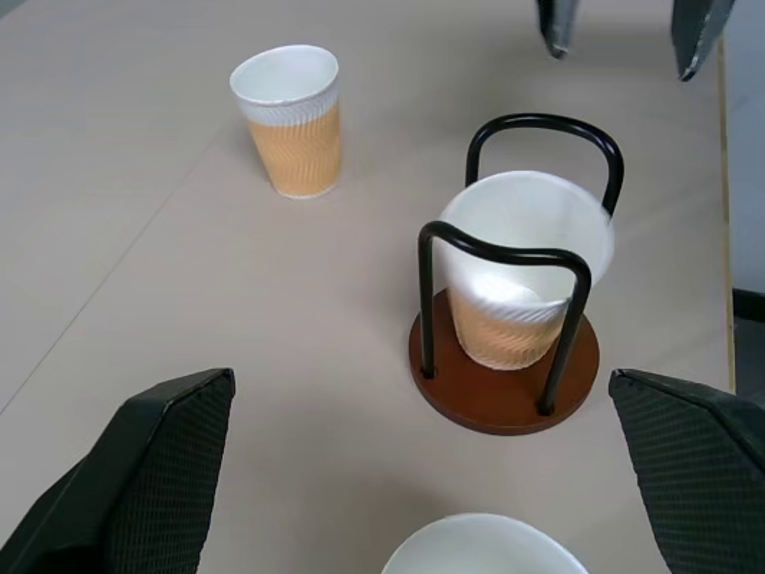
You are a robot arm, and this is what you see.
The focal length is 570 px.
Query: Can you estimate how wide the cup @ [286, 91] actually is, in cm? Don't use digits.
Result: six centimetres
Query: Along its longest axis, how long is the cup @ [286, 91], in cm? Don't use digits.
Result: ten centimetres
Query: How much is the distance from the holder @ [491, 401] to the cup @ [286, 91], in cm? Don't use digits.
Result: twenty-six centimetres
